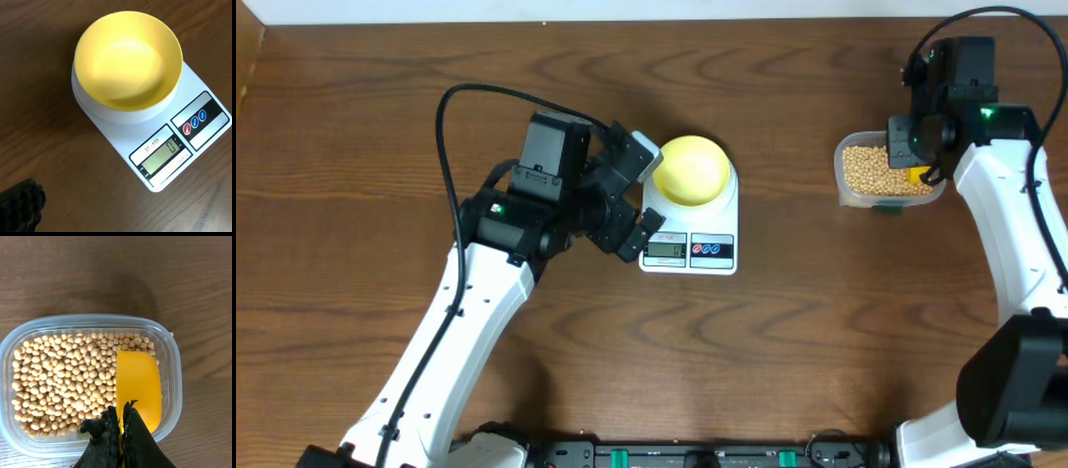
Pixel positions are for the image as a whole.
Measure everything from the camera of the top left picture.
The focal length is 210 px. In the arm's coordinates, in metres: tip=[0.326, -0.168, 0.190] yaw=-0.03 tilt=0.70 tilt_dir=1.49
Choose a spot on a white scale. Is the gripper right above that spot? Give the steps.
White scale: pixel (180, 144)
Where the gripper would land: (136, 177)
Offset right in the picture ≈ 0.058 m
Offset up in the picture ≈ 0.043 m
Picture right, in the arm's axes = (cos(yaw), sin(yaw)) = (cos(-0.03), sin(-0.03)) = (1.000, -0.030)
Picture up, in the arm's axes = (-sin(yaw), cos(yaw)) = (0.030, 1.000)
Move = offset right · picture right + offset up · picture up = 0.058 · (1.000, -0.030) + 0.043 · (0.030, 1.000) = (0.059, 0.041) m
Goal = tip + move = (0.326, -0.168) + (0.059, 0.041) = (0.385, -0.127) m
Distance to move = √(0.059² + 0.041²) = 0.072 m
Lined up (within 0.02 m)? 0.072 ≥ 0.02, so no
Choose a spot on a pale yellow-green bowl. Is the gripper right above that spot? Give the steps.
Pale yellow-green bowl: pixel (128, 57)
Where the gripper would land: (136, 177)
Offset right in the picture ≈ -0.015 m
Offset up in the picture ≈ 0.153 m
Picture right, in the arm's axes = (cos(yaw), sin(yaw)) = (cos(-0.03), sin(-0.03)) = (1.000, -0.030)
Picture up, in the arm's axes = (-sin(yaw), cos(yaw)) = (0.030, 1.000)
Move = offset right · picture right + offset up · picture up = -0.015 · (1.000, -0.030) + 0.153 · (0.030, 1.000) = (-0.010, 0.153) m
Goal = tip + move = (0.326, -0.168) + (-0.010, 0.153) = (0.316, -0.015) m
Distance to move = √((-0.010)² + 0.153²) = 0.153 m
Lined up (within 0.02 m)? 0.153 ≥ 0.02, so no
